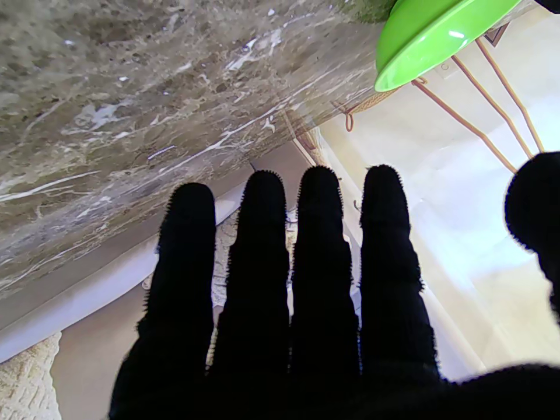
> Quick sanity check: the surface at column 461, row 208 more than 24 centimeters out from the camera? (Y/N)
Y
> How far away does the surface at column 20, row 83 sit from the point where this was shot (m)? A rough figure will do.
0.15 meters.
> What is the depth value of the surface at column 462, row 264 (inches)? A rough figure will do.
It's about 21 inches away.
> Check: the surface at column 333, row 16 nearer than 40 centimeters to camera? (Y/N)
Y
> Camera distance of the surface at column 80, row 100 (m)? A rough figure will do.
0.18 meters from the camera.
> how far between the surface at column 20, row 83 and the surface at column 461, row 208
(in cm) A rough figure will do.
Looks like 61 centimeters.
